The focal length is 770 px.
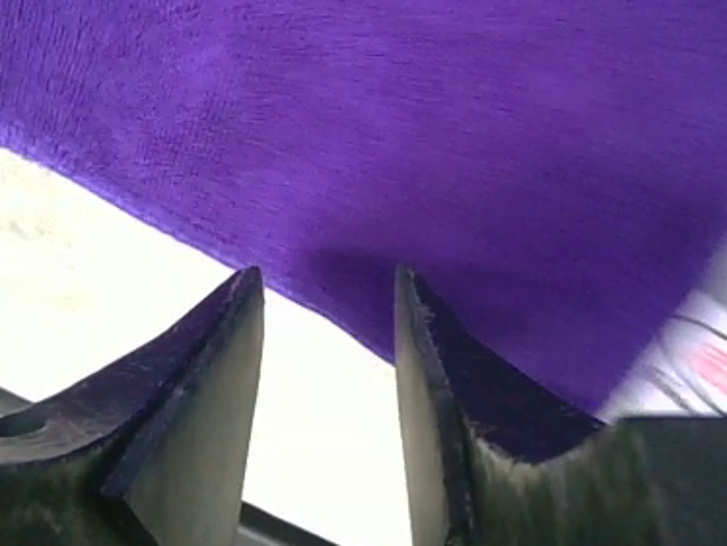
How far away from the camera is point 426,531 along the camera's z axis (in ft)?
0.355

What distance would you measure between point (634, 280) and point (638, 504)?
120 millimetres

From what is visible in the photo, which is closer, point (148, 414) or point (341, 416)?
point (148, 414)

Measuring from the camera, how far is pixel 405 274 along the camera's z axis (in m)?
0.145

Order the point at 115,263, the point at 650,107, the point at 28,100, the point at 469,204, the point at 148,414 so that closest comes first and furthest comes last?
the point at 148,414, the point at 650,107, the point at 469,204, the point at 28,100, the point at 115,263

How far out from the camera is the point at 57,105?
172mm

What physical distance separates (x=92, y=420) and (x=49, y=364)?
16.0cm

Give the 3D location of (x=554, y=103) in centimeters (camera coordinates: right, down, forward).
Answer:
(3.4, -3.0, 13.5)

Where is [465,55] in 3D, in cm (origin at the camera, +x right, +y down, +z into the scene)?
(1.8, -3.9, 13.5)

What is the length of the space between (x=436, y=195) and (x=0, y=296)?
136 mm

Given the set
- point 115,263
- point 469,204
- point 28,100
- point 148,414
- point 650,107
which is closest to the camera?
point 148,414

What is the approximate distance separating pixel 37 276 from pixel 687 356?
0.163 meters

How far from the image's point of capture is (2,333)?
0.225 m

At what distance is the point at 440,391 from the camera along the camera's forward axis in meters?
0.091

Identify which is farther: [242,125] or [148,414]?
[242,125]

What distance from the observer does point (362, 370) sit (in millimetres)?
186

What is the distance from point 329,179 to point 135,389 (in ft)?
0.259

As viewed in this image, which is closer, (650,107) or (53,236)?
(650,107)

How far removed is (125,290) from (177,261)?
21mm

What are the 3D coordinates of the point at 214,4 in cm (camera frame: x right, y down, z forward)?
(-2.9, -5.2, 14.4)

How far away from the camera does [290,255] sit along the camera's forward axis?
0.171 m

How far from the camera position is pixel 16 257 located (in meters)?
0.206

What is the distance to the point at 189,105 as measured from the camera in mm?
156
